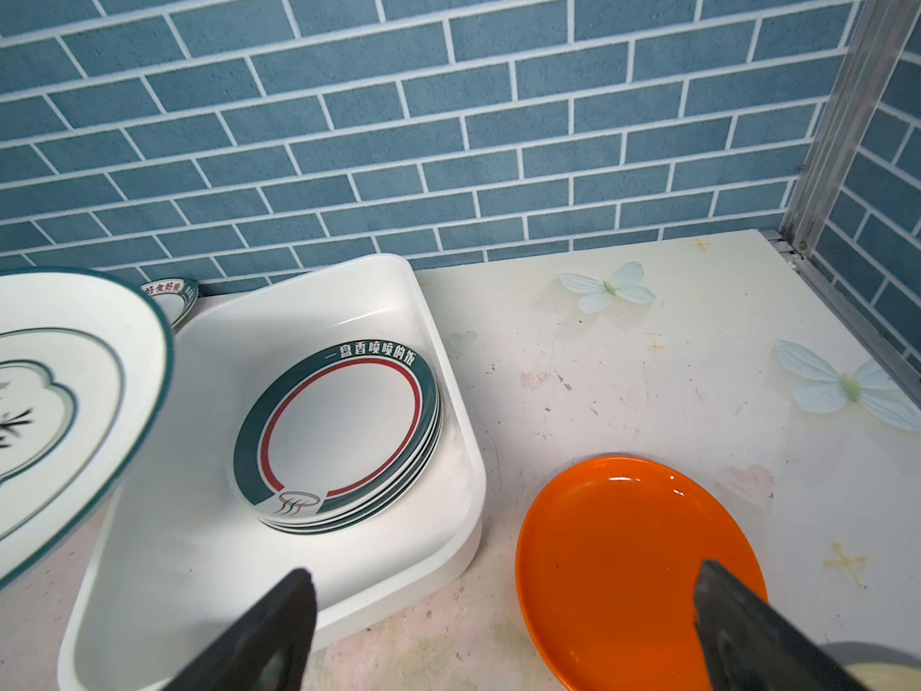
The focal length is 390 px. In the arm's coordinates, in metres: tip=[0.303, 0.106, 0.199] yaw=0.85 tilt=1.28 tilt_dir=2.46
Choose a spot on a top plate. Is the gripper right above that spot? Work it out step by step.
Top plate: pixel (53, 370)
Spot straight below the gripper: below the picture
Offset right in the picture ≈ -0.232 m
Offset up in the picture ≈ 0.112 m
Picture right, in the arm's axes = (cos(yaw), sin(yaw)) = (cos(0.85), sin(0.85)) = (0.660, 0.751)
Picture up, in the arm's axes = (-sin(yaw), cos(yaw)) = (-0.751, 0.660)
Move = offset right · picture right + offset up · picture up = -0.232 · (0.660, 0.751) + 0.112 · (-0.751, 0.660) = (-0.237, -0.100) m
New position = tip + move = (0.303, 0.106) + (-0.237, -0.100) = (0.066, 0.006) m
Distance to move = √((-0.237)² + (-0.100)²) = 0.257 m
Lined up (within 0.02 m)? 0.257 ≥ 0.02, so no
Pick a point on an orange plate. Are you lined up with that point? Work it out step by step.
Orange plate: pixel (624, 526)
Spot straight below the gripper: below the picture
Offset right in the picture ≈ 0.066 m
Offset up in the picture ≈ 0.093 m
Picture right, in the arm's axes = (cos(yaw), sin(yaw)) = (cos(0.85), sin(0.85)) = (0.660, 0.751)
Picture up, in the arm's axes = (-sin(yaw), cos(yaw)) = (-0.751, 0.660)
Move = offset right · picture right + offset up · picture up = 0.066 · (0.660, 0.751) + 0.093 · (-0.751, 0.660) = (-0.026, 0.111) m
New position = tip + move = (0.303, 0.106) + (-0.026, 0.111) = (0.277, 0.217) m
Distance to move = √((-0.026)² + 0.111²) = 0.114 m
Lined up (within 0.02 m)? 0.114 ≥ 0.02, so no
